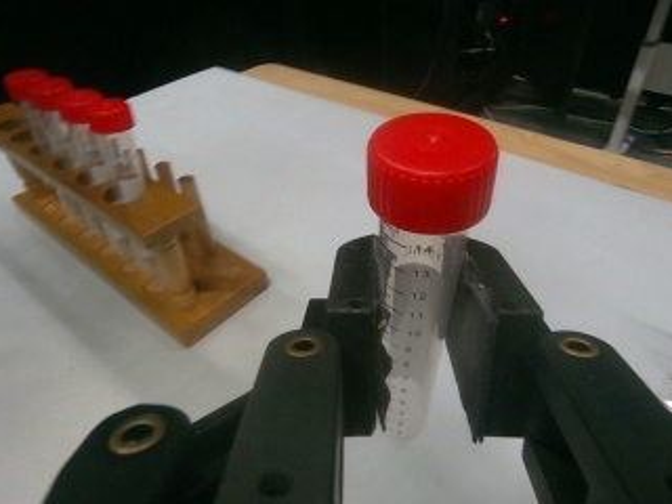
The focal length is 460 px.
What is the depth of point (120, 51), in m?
1.105
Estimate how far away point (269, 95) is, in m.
0.563
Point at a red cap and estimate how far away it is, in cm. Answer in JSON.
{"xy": [433, 152], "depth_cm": 5.8}
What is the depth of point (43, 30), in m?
0.948
